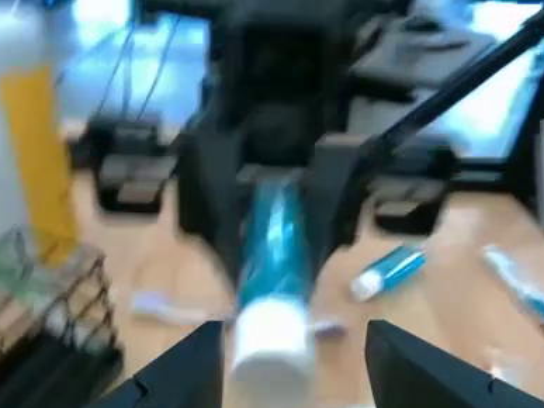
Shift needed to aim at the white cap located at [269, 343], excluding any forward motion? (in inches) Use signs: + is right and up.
[-0.2, 0.0]

